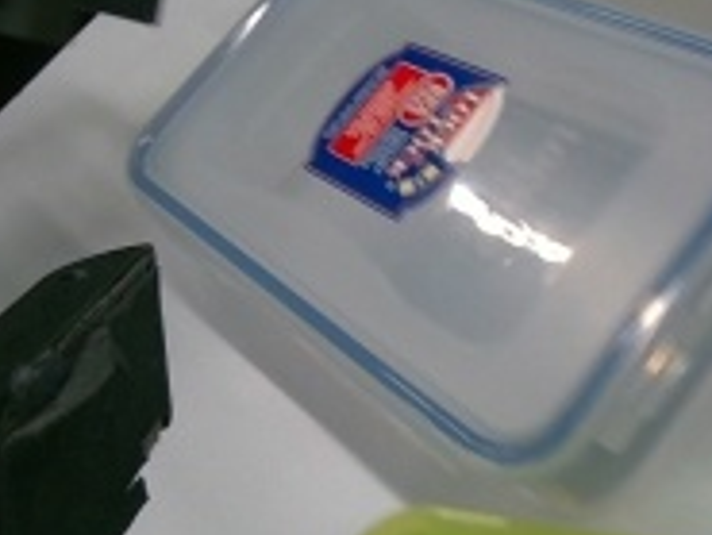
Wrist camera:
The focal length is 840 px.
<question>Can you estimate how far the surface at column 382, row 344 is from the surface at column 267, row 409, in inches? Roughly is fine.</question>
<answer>They're about 4 inches apart.</answer>
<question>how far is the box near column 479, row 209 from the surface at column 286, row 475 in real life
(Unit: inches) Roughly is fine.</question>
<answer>They're about 5 inches apart.</answer>
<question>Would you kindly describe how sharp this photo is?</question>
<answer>The photo is rather blurry, so fine details such as small print are hard to read.</answer>
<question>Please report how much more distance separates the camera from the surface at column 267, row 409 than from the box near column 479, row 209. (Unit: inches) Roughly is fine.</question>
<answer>4 inches, approximately.</answer>
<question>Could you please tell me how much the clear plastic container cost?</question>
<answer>I'm sorry, but the photo can't tell me what the container cost.</answer>
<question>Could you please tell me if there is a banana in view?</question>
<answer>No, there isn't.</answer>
